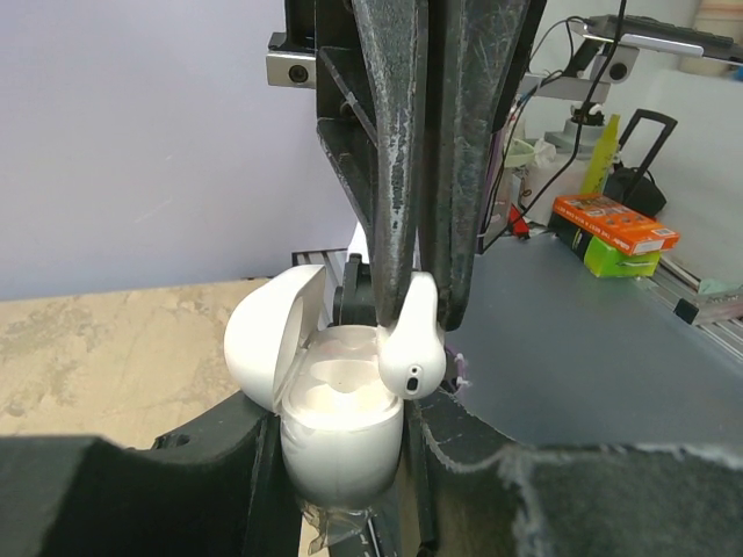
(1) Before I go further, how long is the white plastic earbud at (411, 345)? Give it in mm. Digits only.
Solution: 21
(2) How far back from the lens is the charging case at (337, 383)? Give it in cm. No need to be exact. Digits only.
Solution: 9
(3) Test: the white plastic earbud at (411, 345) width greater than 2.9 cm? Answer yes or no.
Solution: No.
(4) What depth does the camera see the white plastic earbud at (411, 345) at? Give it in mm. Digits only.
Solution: 81
